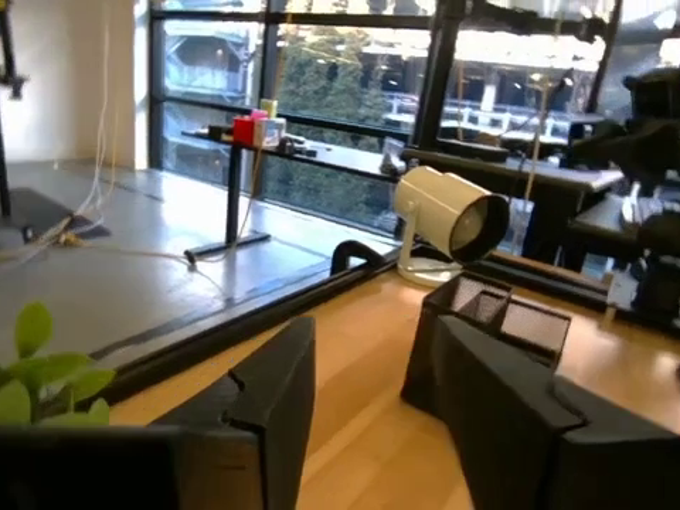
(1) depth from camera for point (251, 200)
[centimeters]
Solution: Approximately 434 centimeters.
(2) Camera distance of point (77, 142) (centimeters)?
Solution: Its depth is about 437 centimeters.
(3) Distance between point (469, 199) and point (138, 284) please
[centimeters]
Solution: About 226 centimeters, straight-line.
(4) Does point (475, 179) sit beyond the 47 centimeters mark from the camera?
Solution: Yes
